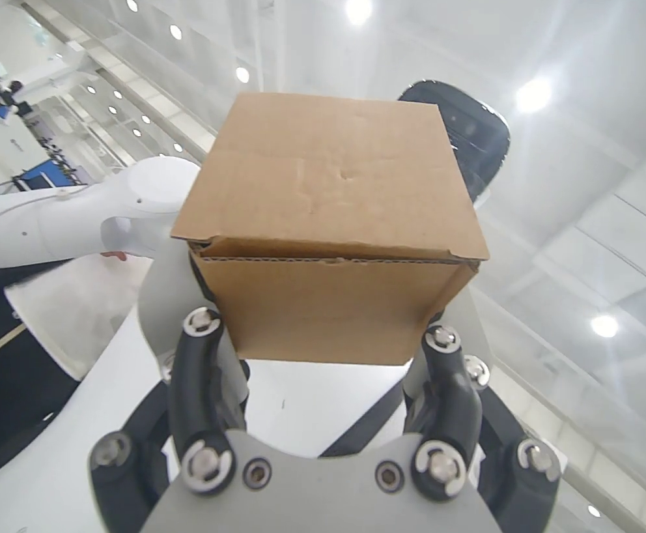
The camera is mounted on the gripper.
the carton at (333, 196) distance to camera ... 8.9 centimetres
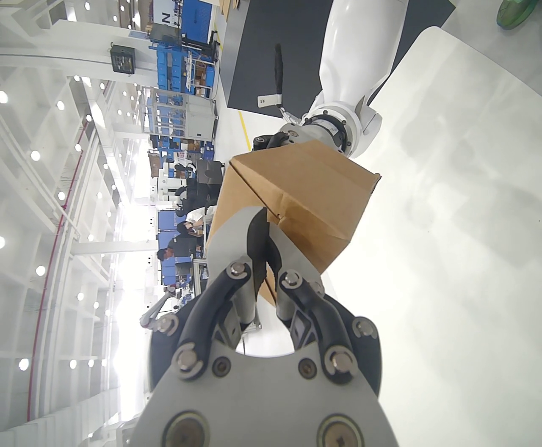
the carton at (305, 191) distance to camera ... 12.0 centimetres
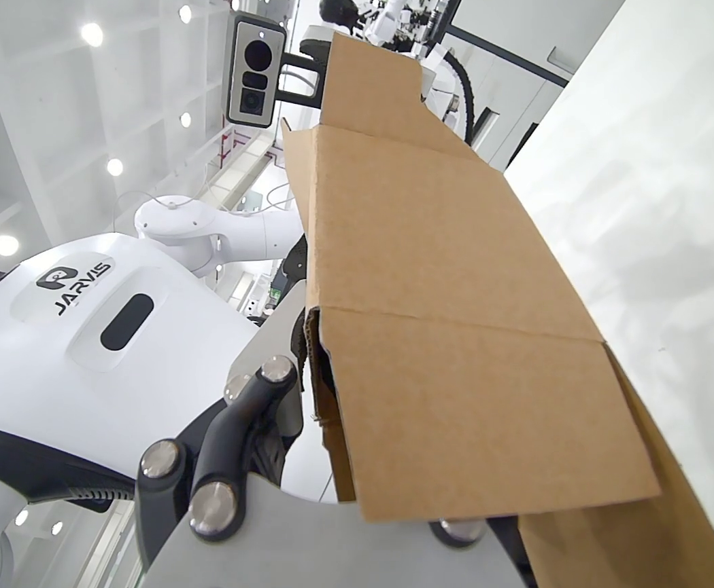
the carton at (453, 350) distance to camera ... 8.5 centimetres
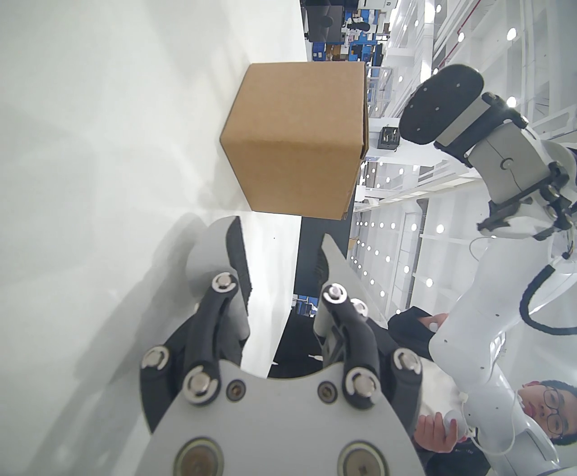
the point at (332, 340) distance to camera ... 7.4 centimetres
